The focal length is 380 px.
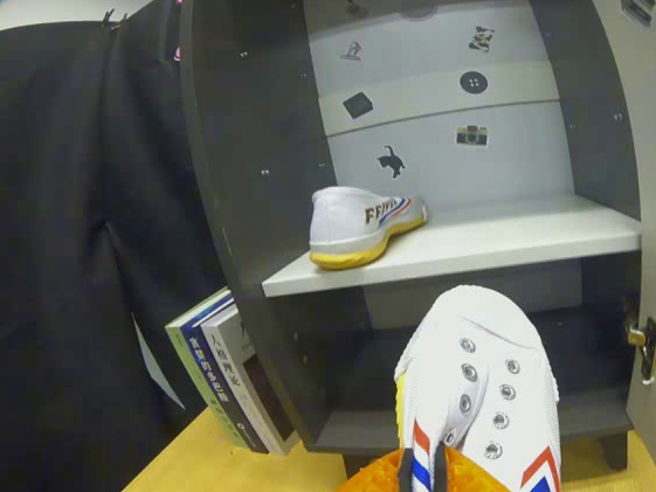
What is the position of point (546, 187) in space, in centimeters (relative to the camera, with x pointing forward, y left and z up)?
(46.1, -29.2, 10.3)

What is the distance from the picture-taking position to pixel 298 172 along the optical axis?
0.462 meters

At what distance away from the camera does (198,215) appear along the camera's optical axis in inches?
33.07

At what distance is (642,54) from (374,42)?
425mm

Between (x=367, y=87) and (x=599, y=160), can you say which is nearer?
(x=599, y=160)

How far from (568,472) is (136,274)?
3.354 feet

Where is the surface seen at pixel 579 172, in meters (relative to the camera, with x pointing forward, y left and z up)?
(0.406, -0.309, 0.121)

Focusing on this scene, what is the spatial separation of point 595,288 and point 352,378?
0.340 meters

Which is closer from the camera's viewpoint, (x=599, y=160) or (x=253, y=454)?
(x=599, y=160)

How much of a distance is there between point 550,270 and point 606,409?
0.284 metres

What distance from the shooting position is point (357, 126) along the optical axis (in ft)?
1.780

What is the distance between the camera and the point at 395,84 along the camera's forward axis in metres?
0.510

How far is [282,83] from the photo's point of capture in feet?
1.485

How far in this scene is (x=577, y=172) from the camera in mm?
418

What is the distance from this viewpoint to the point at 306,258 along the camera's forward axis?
389 mm

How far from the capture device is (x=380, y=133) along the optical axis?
0.533 m

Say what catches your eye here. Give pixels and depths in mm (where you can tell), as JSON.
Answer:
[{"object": "white canvas shoe", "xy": [484, 376]}, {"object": "hinge", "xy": [644, 346], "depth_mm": 206}, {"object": "dark shoe cabinet", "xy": [256, 132], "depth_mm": 388}]

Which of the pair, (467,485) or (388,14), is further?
(388,14)
